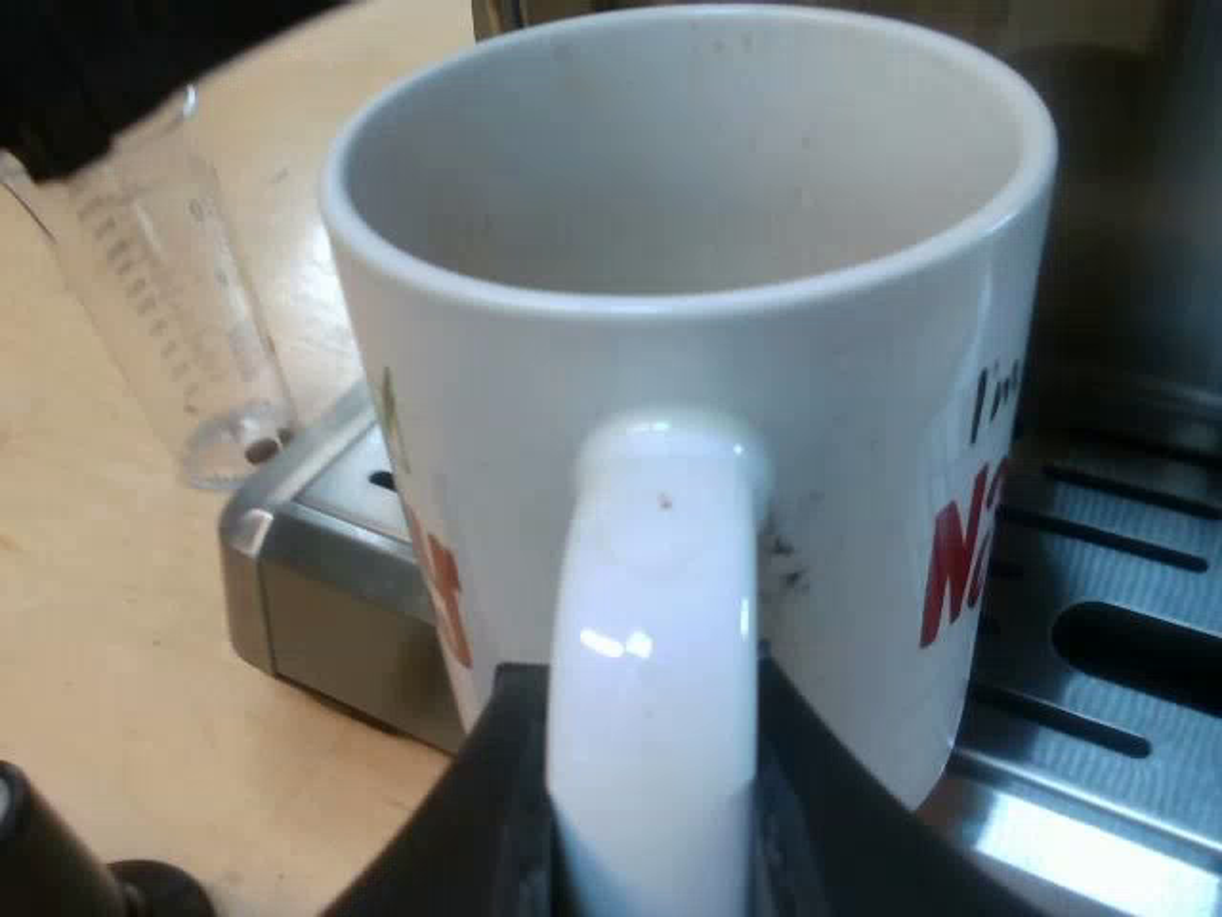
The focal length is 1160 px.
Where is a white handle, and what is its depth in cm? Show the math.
Pixel: (652, 707)
Edge pixels: (553, 658), (755, 670)
Span in the image = √((755 − 553)² + (670 − 658)²) = 202 px
True span ≈ 1.6 cm
Depth = focal length × true span ÷ span in the image = 1160 × 1.6 ÷ 202 = 9.2 cm
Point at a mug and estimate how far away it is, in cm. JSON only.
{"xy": [690, 268], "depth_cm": 18.4}
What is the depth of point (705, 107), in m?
0.17
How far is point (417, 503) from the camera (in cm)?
14.7
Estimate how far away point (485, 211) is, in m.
0.17
